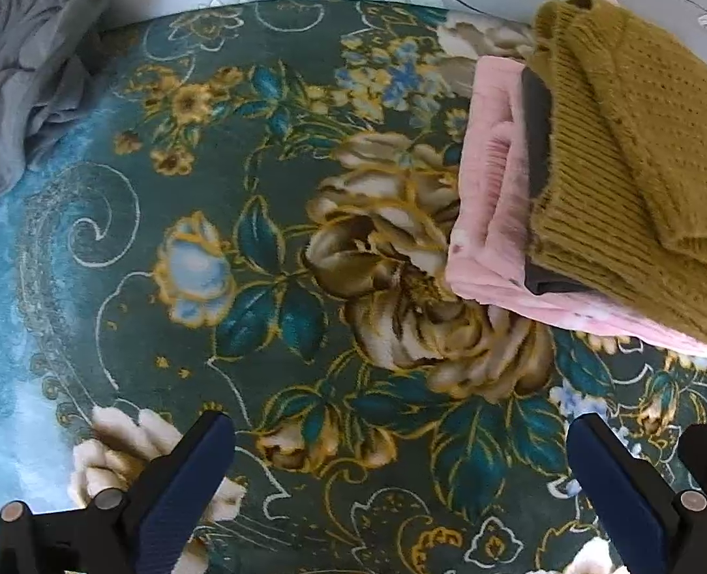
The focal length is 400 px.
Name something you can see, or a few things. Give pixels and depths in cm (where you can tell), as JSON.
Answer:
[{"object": "teal floral blanket", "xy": [234, 255], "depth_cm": 29.1}, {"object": "crumpled grey garment", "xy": [19, 60]}, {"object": "dark garment", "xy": [537, 144]}, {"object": "folded pink garment", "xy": [495, 216], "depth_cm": 25.1}, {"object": "folded olive knit sweater", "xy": [671, 177], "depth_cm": 15.6}]

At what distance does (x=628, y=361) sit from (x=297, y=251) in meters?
0.323

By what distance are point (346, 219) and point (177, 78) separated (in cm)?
20.5

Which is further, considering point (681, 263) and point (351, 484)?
point (351, 484)

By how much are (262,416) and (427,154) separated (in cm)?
24.5

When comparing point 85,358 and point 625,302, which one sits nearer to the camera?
point 625,302

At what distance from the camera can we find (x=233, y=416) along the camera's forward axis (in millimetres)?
278

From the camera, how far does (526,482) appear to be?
294 mm

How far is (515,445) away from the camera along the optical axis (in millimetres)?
298

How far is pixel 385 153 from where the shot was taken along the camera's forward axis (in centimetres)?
31.2

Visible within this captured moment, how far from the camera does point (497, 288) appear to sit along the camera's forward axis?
275mm

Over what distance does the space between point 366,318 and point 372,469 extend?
11.7 centimetres

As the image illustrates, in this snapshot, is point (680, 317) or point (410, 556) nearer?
point (680, 317)

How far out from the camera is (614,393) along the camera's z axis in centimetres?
31.3

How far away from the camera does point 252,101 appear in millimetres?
304

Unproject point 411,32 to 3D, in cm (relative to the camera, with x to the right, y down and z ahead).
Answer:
(5.0, -24.5, 32.8)

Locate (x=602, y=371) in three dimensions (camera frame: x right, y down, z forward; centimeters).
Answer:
(22.9, 8.0, 31.4)

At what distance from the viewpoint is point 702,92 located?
0.513 feet
